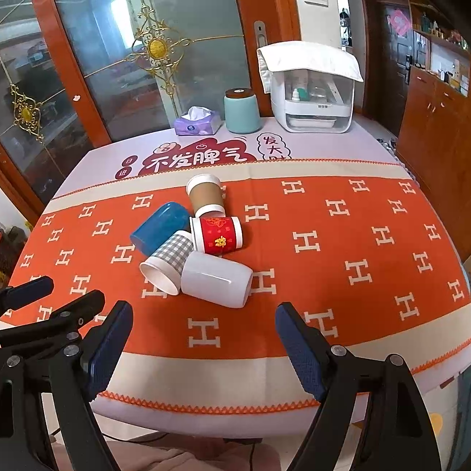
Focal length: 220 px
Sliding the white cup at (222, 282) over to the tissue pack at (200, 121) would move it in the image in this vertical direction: up.
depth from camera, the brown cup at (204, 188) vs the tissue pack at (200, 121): closer
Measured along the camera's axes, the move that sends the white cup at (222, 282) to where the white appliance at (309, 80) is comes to 29.2 centimetres to the right, 55.2 centimetres up and 16.3 centimetres forward.
